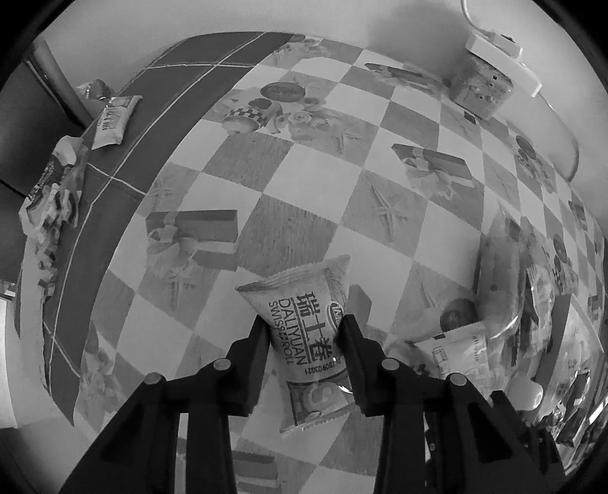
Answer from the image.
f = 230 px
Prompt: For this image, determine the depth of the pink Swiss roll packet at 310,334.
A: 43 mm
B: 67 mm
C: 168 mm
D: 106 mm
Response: D

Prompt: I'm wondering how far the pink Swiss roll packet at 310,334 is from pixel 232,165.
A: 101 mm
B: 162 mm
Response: B

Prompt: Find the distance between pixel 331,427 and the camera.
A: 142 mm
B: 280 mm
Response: A

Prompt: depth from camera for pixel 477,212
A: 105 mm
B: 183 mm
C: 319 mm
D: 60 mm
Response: B

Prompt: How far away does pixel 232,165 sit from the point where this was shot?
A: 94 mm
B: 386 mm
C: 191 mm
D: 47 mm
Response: C

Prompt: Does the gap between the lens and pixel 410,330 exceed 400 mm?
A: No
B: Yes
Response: A

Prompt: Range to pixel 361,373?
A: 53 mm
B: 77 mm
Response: B

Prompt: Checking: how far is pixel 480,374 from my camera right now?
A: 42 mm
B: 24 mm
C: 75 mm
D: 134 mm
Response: D

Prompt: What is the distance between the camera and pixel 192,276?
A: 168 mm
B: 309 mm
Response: A

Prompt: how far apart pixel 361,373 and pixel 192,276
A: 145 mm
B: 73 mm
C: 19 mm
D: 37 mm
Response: A

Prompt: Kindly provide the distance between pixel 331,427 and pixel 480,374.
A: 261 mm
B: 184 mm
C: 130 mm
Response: C

